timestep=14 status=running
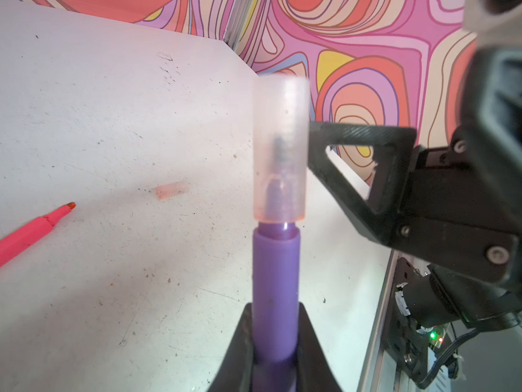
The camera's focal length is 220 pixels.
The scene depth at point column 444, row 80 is 45.0 cm.
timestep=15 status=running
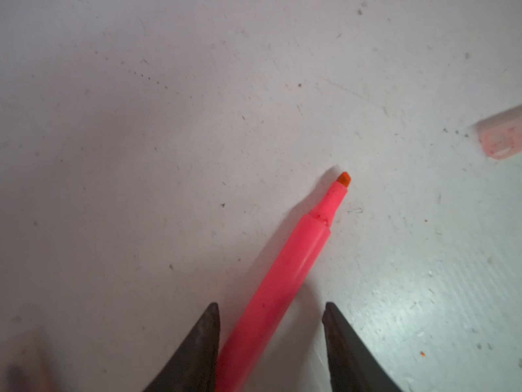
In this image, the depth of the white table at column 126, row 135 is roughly 11.4 cm.
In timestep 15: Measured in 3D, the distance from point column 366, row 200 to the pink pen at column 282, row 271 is 5.2 cm.
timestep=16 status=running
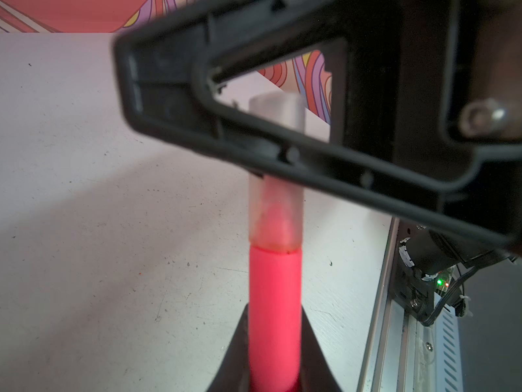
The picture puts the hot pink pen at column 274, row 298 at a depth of 5.5 cm.
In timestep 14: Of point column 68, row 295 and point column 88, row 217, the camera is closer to point column 68, row 295.
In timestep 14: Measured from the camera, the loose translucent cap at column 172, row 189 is 27.4 cm away.
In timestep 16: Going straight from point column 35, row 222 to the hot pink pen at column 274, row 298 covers 28.5 cm.
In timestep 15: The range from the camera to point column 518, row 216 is 10.1 cm.
